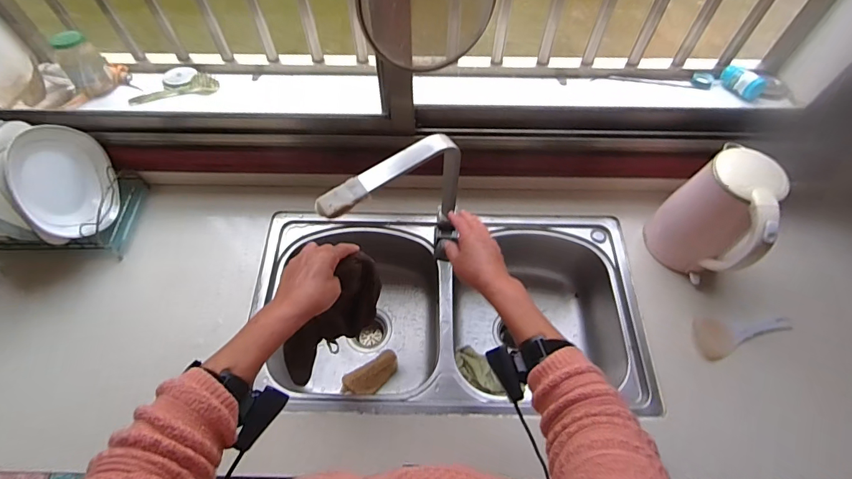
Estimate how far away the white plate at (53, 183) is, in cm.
79.7
